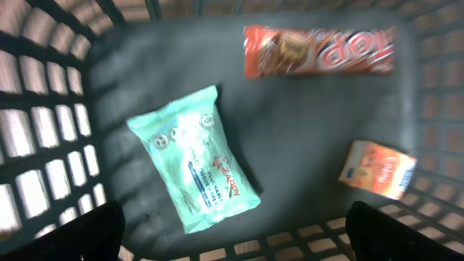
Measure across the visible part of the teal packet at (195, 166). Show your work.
Actual size ≈ 12.3 cm
Edge pixels: (170, 102), (218, 222)
Apparent size = sqrt((218 - 170)^2 + (222 - 102)^2) = 129 px
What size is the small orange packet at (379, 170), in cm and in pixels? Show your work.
Actual size ≈ 7.3 cm
Edge pixels: (347, 158), (408, 181)
Apparent size = sqrt((408 - 347)^2 + (181 - 158)^2) = 65 px
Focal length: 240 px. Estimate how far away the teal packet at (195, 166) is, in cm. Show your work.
Depth = focal length * actual size / apparent size = 240 * 12.3 / 129 = 22.9 cm
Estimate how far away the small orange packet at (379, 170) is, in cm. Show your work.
Depth = focal length * actual size / apparent size = 240 * 7.3 / 65 = 27.0 cm
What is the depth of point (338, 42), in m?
0.24
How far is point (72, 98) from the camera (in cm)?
18.3
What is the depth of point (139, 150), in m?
0.23
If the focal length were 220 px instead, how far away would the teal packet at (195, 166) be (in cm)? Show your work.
Depth = focal length * actual size / apparent size = 220 * 12.3 / 129 = 21.0 cm
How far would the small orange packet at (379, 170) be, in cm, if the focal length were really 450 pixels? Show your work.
Depth = focal length * actual size / apparent size = 450 * 7.3 / 65 = 50.5 cm
